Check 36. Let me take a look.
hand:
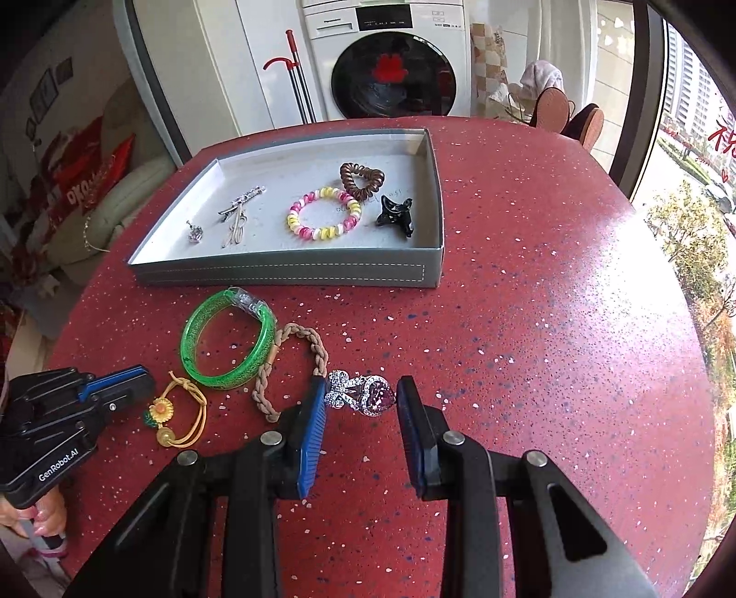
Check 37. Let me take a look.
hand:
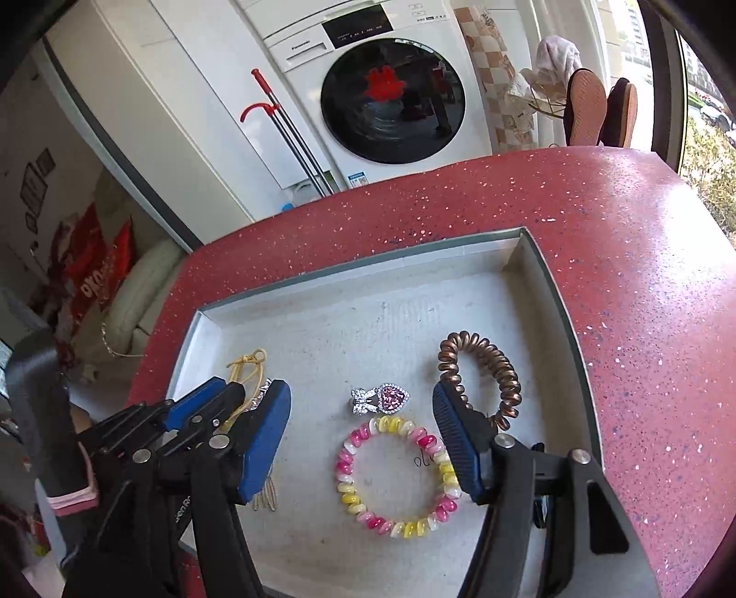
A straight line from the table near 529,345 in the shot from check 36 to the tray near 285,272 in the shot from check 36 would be 168 mm long.
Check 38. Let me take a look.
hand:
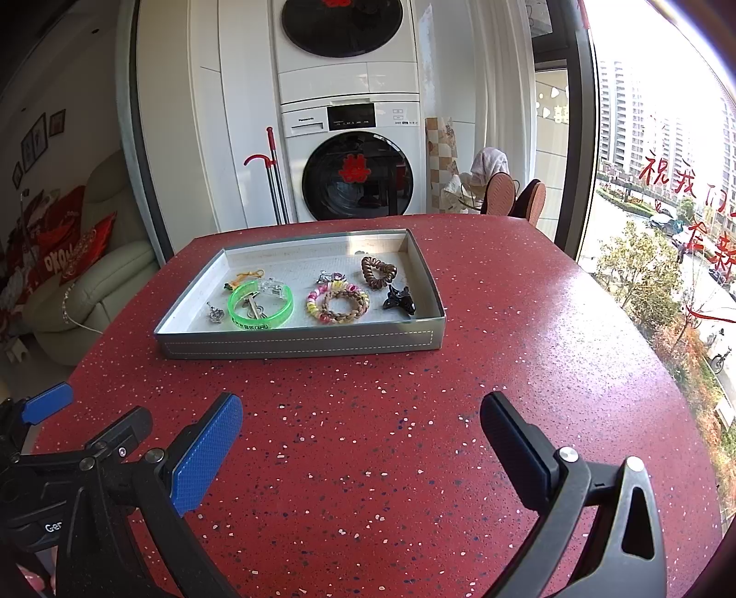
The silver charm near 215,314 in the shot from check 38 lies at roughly 302 mm from the camera.
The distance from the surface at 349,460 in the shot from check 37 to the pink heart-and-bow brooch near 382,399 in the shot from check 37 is 39 mm.
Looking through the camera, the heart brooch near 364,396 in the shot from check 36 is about 130 mm away.
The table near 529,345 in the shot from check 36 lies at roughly 152 mm from the camera.
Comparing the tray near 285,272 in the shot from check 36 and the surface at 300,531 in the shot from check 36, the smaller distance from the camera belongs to the surface at 300,531 in the shot from check 36.
